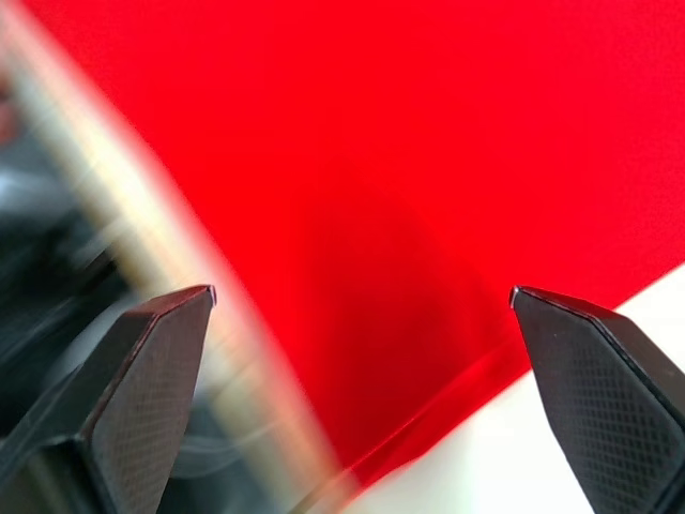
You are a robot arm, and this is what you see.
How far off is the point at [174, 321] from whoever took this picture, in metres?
0.079 metres
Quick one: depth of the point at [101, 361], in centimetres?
6.4 centimetres
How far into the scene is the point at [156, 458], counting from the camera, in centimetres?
7.1 centimetres
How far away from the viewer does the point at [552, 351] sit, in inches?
3.3 inches
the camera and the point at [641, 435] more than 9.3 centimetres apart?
No
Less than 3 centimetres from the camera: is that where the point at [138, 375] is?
No
